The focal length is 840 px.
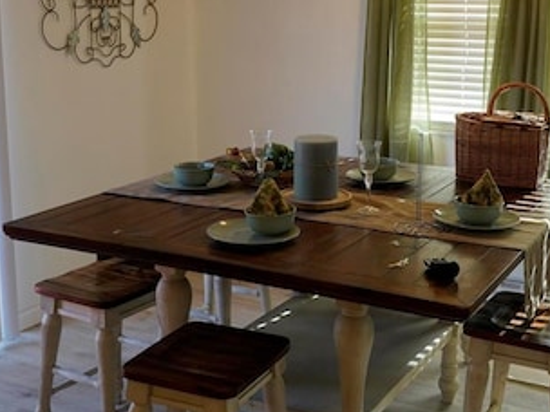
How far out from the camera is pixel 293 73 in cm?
471

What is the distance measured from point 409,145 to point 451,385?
149 cm

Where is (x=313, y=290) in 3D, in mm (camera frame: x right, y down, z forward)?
(97, 206, 2093)

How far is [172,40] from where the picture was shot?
4817 millimetres

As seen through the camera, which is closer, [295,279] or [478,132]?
[295,279]

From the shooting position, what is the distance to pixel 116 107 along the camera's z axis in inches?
177

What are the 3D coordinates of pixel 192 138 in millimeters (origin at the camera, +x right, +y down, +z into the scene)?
(-498, -415, 5121)

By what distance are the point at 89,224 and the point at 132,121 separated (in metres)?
2.12

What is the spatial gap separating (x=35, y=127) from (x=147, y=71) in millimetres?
861

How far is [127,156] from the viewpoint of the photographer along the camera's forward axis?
15.1 feet

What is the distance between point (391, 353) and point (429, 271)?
0.94m

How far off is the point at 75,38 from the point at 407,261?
8.21 ft

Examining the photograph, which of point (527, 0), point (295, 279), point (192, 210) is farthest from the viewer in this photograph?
point (527, 0)

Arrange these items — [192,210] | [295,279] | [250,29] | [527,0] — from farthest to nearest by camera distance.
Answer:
[250,29], [527,0], [192,210], [295,279]

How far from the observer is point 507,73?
13.1 ft

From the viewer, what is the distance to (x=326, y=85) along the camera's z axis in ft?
15.2

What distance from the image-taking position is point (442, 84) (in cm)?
430

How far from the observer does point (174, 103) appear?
4.91 meters

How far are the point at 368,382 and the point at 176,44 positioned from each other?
272 centimetres

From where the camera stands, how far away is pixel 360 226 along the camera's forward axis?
2.54 metres

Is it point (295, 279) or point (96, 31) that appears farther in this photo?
point (96, 31)

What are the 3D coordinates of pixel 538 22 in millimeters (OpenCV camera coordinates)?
(1239, -864, 3866)

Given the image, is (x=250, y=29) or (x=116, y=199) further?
(x=250, y=29)
